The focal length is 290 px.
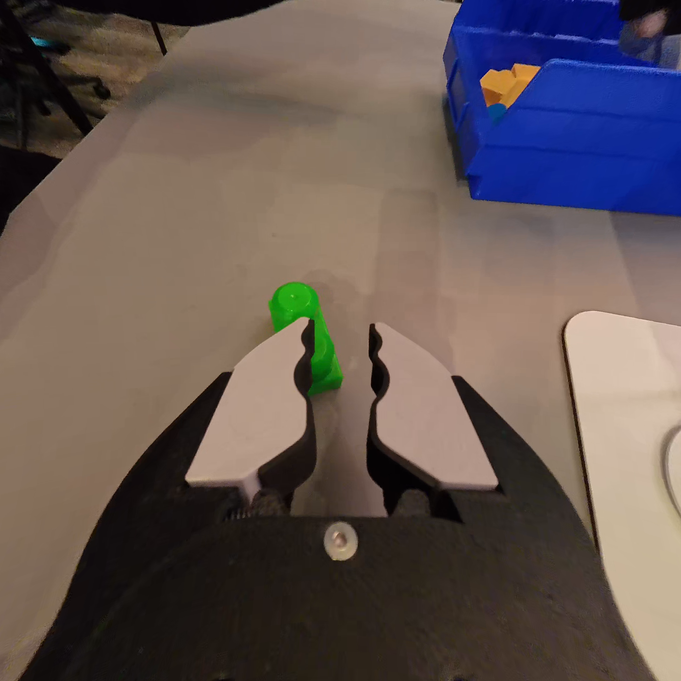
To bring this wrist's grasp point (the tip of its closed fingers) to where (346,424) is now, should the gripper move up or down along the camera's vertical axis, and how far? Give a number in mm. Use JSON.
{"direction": "down", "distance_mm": 58}

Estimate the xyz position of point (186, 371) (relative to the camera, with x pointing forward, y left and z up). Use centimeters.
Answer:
(18.1, 9.7, -2.0)

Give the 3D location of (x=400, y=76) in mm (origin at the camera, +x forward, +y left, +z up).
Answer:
(350, -74, 324)

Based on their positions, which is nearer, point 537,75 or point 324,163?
point 537,75

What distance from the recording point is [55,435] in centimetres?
16.1

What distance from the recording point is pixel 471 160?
22.6 cm

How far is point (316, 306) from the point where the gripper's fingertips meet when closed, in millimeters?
24

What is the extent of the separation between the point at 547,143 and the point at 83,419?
0.356 metres

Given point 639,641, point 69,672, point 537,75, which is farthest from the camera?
point 537,75

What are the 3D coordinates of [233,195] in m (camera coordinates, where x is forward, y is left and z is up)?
(0.249, 0.093, 0.127)

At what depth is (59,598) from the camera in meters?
0.131

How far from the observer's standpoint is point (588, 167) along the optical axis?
223 millimetres

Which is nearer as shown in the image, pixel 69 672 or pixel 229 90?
pixel 69 672

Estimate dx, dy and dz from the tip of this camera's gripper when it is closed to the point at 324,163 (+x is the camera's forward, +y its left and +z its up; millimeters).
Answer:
(129, 16, 162)

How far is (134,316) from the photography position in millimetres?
195

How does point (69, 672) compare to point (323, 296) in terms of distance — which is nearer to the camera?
point (69, 672)

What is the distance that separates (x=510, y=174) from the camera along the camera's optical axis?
234 mm

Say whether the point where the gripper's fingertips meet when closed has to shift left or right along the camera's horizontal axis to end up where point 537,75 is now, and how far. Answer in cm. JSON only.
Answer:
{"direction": "right", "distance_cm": 11.6}

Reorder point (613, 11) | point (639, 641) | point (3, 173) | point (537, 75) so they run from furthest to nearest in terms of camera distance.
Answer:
point (613, 11) > point (3, 173) > point (537, 75) > point (639, 641)

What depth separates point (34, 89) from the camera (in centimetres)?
137.0

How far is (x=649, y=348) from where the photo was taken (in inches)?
7.88

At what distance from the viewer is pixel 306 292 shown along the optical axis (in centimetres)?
15.8

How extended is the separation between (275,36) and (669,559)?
24.30 inches

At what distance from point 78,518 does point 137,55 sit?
2.733m

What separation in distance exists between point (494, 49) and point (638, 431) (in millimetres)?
389

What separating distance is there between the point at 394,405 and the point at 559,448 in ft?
0.503

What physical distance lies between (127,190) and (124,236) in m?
0.054
